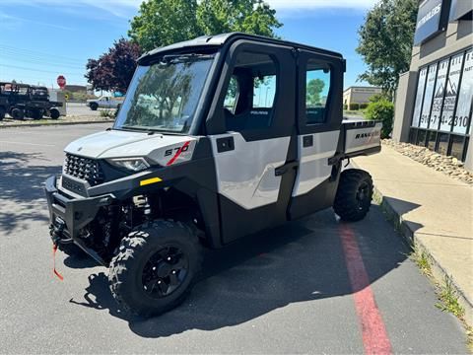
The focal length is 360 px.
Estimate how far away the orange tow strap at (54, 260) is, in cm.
362.3
